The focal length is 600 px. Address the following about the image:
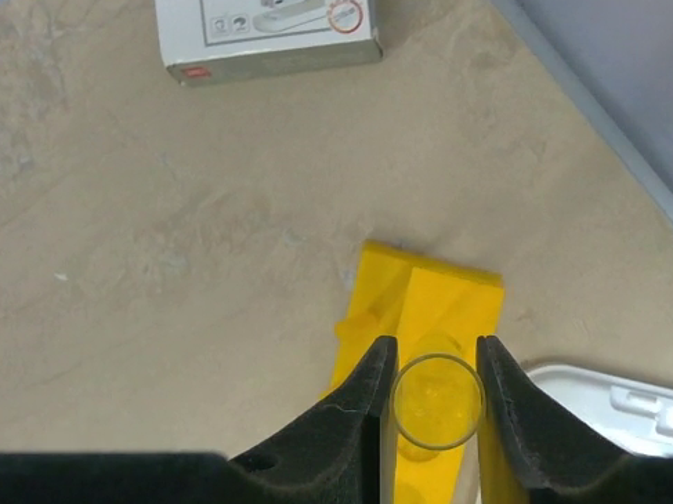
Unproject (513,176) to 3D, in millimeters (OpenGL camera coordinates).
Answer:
(97, 42, -322)

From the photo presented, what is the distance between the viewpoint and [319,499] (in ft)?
0.188

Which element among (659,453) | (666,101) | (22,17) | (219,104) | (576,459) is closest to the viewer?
(576,459)

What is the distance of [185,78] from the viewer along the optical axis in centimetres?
34.9

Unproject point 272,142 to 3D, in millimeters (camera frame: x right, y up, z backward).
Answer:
(-34, 61, -352)

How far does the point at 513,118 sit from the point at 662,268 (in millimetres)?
117

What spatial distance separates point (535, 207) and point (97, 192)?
249 millimetres

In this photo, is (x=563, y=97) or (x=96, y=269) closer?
(x=563, y=97)

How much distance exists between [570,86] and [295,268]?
0.603 ft

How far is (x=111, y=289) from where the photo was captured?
1.213ft

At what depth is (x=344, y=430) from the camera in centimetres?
8.7

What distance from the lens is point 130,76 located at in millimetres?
370

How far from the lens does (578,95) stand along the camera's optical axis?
1.046ft

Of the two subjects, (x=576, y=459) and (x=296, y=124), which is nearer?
(x=576, y=459)

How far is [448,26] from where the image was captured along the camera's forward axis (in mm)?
333

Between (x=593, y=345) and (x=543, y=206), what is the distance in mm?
82

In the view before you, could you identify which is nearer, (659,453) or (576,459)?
(576,459)

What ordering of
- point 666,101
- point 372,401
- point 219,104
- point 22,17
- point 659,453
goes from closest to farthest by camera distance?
point 372,401, point 659,453, point 666,101, point 219,104, point 22,17

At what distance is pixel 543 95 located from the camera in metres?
0.320

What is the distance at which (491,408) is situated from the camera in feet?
0.344

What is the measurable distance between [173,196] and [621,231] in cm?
25.2

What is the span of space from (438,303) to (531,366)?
0.213ft

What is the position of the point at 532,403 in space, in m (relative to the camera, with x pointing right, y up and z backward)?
(0.032, -0.025, -0.094)
